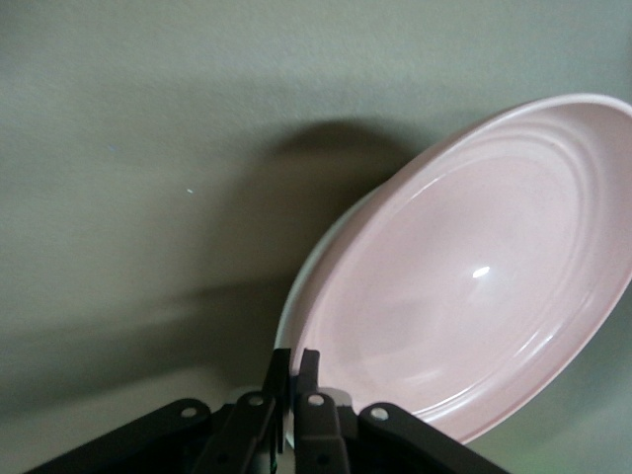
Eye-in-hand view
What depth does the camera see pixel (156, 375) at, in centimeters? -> 17.7 centimeters.
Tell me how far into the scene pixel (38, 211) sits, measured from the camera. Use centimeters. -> 14.1 centimeters.
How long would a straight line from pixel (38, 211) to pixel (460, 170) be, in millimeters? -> 164 millimeters.
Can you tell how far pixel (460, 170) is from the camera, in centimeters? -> 15.7 centimeters.
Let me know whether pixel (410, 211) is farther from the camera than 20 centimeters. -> No.
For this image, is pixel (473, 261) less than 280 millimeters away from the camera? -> Yes.
